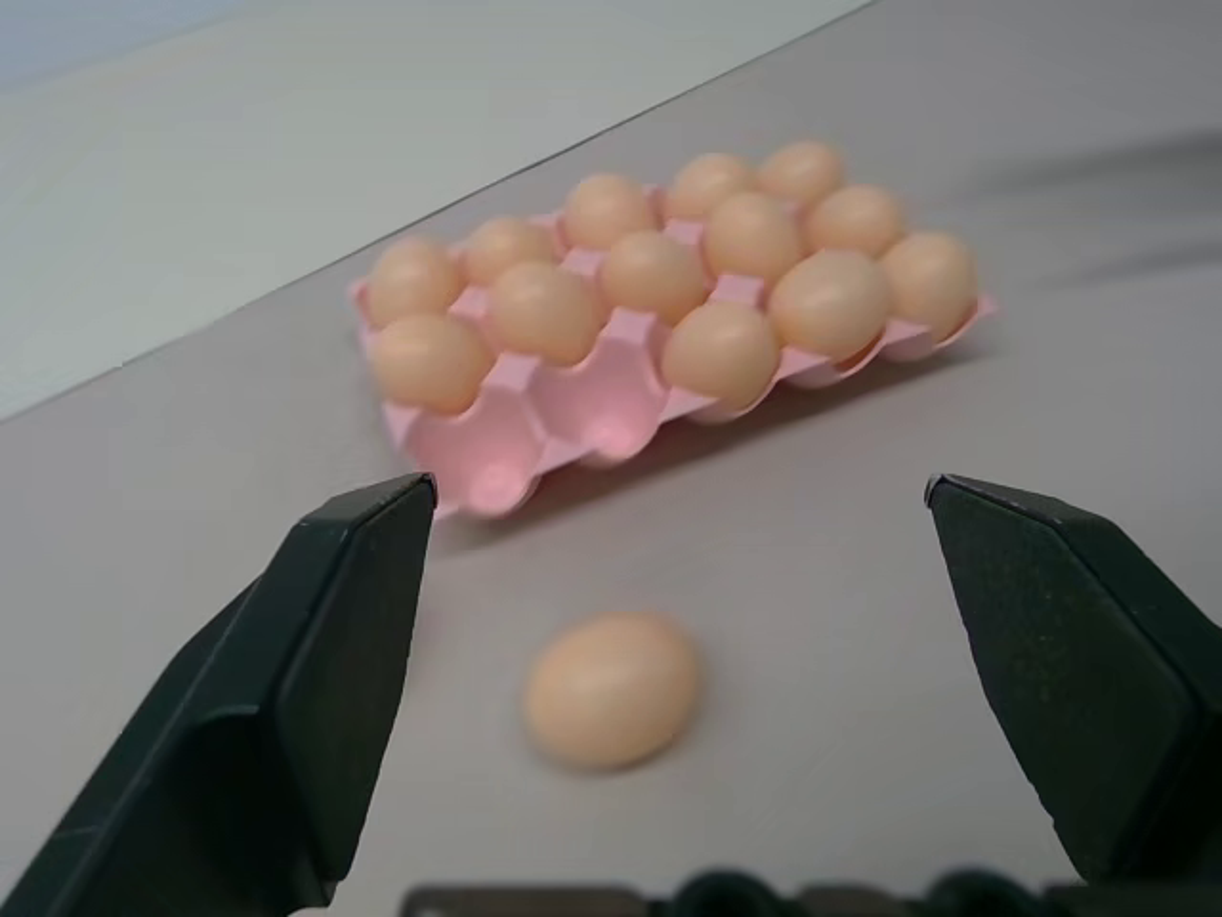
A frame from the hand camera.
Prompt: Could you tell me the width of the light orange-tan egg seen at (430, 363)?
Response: 4.1 cm.

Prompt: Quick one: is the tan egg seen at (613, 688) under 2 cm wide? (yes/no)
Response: No.

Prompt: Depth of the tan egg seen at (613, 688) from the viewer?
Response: 18.6 cm.

